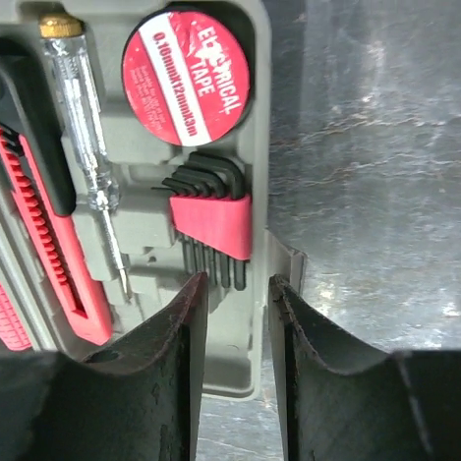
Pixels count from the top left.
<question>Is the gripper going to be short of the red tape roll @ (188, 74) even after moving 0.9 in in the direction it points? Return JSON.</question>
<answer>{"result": true}</answer>
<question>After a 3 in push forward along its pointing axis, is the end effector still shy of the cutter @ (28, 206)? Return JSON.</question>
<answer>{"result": false}</answer>
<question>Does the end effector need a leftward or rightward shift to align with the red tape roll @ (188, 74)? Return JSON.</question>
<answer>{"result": "left"}</answer>
